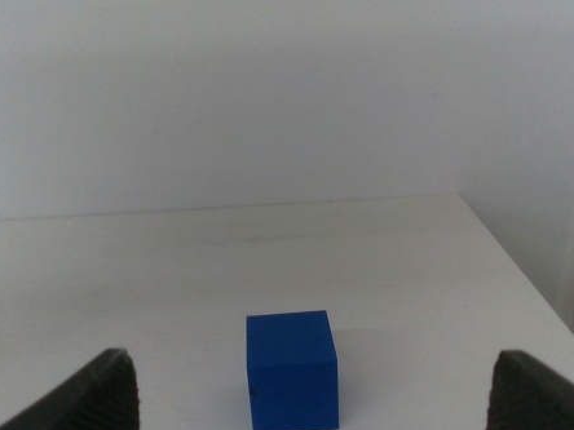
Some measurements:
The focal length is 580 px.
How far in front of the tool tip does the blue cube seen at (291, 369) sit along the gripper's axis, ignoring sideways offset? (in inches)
6.7 inches ahead.
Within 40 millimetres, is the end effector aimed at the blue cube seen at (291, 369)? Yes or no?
no
